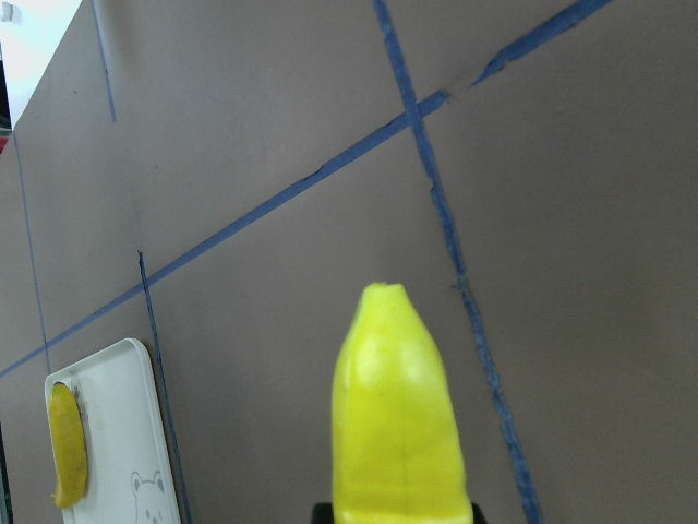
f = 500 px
At what distance from the camera does the spot at pixel (287, 419) appear? A rough figure will do. Reply in plain English. -> Estimated at 42 centimetres.
Tell me which of the spot at pixel (513, 308) and the spot at pixel (65, 130) is more distant from the lens. Reply in plain English. -> the spot at pixel (65, 130)
Please report the distance between the lens and the spot at pixel (183, 164). A rough figure will do. Reply in plain English. -> The spot at pixel (183, 164) sits about 51 centimetres away.
Please estimate how far the spot at pixel (513, 308) lies from the spot at pixel (65, 130). A rough figure will do. Reply in plain English. -> I get 71 centimetres.
Work out how far the spot at pixel (3, 330) is from the camera's viewpoint. A rough figure will do. Reply in plain English. -> 103 centimetres from the camera.
Need to know the nearer one: the spot at pixel (477, 371) or the spot at pixel (419, 420). Reply in plain English. -> The spot at pixel (419, 420) is nearer.
